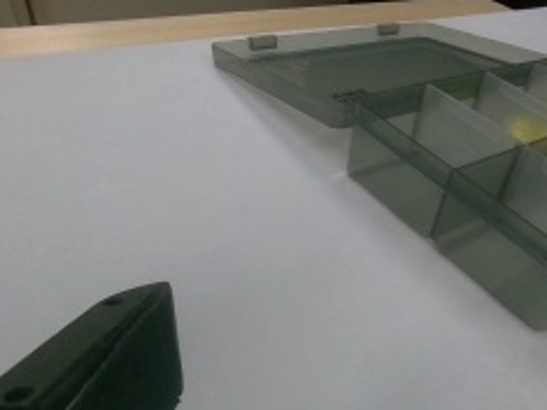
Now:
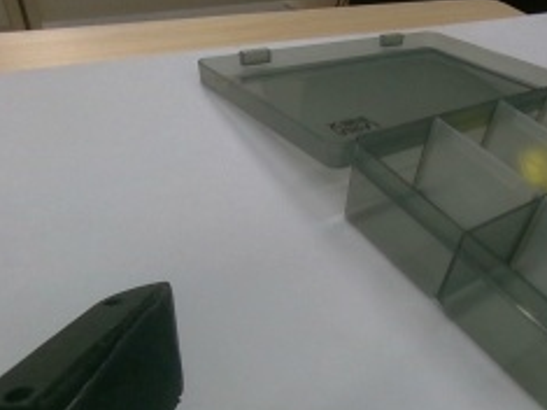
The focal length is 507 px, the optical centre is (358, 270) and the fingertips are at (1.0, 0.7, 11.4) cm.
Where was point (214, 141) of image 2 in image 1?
[227, 112]
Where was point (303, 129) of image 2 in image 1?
[309, 96]
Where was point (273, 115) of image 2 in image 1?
[281, 86]
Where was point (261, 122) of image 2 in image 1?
[270, 94]
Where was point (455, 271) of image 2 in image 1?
[446, 206]
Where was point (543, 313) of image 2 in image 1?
[522, 231]
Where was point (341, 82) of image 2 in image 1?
[342, 64]
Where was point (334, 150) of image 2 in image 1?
[337, 113]
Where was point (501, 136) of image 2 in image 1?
[489, 104]
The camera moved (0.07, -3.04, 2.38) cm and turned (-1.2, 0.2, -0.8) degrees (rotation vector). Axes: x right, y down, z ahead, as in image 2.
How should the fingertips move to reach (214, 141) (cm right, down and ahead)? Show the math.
In image 1: (227, 112)
Lens distortion: small
With the camera's turn undone = (227, 112) rotated by (1.2, -0.2, 0.8) degrees = (227, 98)
Parallax in y = 98 − 141 = -43 px
Pixels from centre = 98 − 270 = -172 px
Depth = (focal length × move down − pixels from centre × move ahead) / parallax = (507 × (-3.04) − (-172) × 2.38) / (-43) = (-1541.28 − (-409.36)) / (-43) = -1131.92 / (-43) = 26.3 cm
Right of the camera = (x − centre x) × depth / focal length = (214 − 358) × 26.3 / 507 = -7.5 cm
Down from the camera = (y − centre y) × depth / focal length = (141 − 270) × 26.3 / 507 = -6.7 cm
Offset = (right, down, depth) − fingertips = (-7.5, -6.7, 26.3) − (1.0, 0.7, 11.4) = (-8.5, -7.4, 14.9) cm
Is that point where the fingertips would close? no
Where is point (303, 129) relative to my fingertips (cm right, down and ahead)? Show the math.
In image 1: (309, 96)
Lens distortion: small
With the camera's turn undone = (309, 96) rotated by (1.2, -0.2, 0.8) degrees = (309, 83)
Parallax in y = 83 − 129 = -46 px
Pixels from centre = 83 − 270 = -187 px
Depth = (focal length × move down − pixels from centre × move ahead) / parallax = (507 × (-3.04) − (-187) × 2.38) / (-46) = (-1541.28 − (-445.06)) / (-46) = -1096.22 / (-46) = 23.8 cm
Right of the camera = (x − centre x) × depth / focal length = (303 − 358) × 23.8 / 507 = -2.6 cm
Down from the camera = (y − centre y) × depth / focal length = (129 − 270) × 23.8 / 507 = -6.6 cm
Offset = (right, down, depth) − fingertips = (-2.6, -6.6, 23.8) − (1.0, 0.7, 11.4) = (-3.6, -7.3, 12.4) cm
Is that point where the fingertips would close? no
